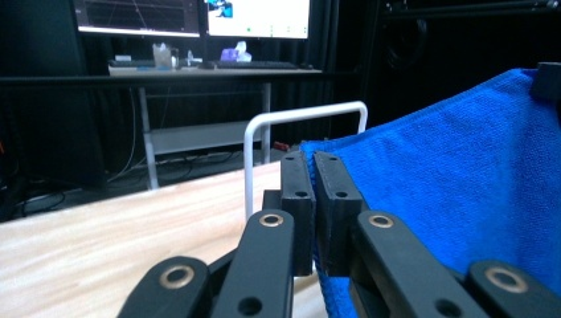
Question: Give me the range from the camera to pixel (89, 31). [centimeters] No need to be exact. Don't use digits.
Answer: one hundred twenty-seven centimetres

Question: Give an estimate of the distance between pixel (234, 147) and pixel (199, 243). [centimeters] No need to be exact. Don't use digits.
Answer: two hundred one centimetres

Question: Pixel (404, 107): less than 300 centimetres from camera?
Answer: yep

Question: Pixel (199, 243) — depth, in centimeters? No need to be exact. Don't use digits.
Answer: thirty-nine centimetres

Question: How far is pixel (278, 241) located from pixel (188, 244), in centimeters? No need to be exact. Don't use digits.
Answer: thirty-six centimetres

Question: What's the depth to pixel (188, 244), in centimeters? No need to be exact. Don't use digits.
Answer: thirty-eight centimetres

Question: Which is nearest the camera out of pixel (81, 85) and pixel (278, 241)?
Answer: pixel (278, 241)

